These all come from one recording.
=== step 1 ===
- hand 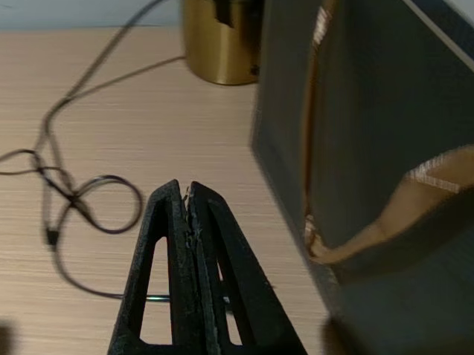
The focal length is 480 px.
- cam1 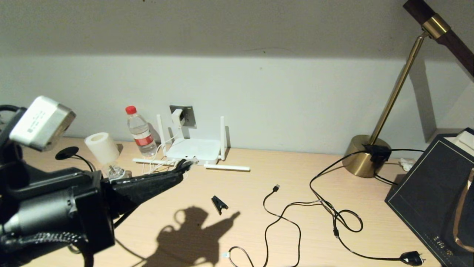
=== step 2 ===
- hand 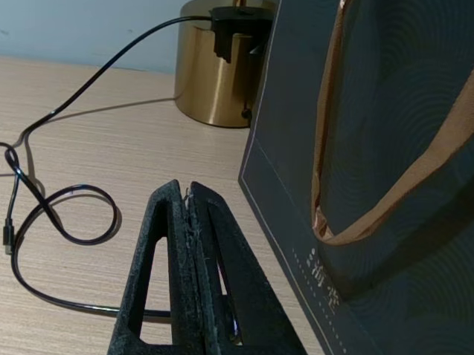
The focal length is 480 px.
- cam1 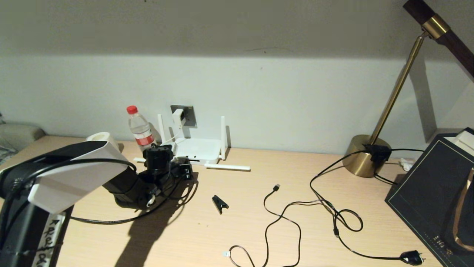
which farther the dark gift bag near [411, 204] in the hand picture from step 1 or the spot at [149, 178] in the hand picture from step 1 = spot at [149, 178] in the hand picture from step 1
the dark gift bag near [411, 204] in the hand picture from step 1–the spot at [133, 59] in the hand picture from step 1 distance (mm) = 472
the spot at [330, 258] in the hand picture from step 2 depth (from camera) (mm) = 331
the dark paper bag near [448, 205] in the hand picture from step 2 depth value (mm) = 240
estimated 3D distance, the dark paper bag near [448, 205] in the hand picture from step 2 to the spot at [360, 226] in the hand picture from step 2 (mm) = 39
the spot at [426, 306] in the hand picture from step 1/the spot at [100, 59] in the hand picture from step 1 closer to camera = spot at [426, 306] in the hand picture from step 1
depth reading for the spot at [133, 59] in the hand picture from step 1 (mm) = 596
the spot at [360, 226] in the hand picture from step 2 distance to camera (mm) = 242
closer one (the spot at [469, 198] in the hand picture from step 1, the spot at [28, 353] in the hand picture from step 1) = spot at [469, 198] in the hand picture from step 1
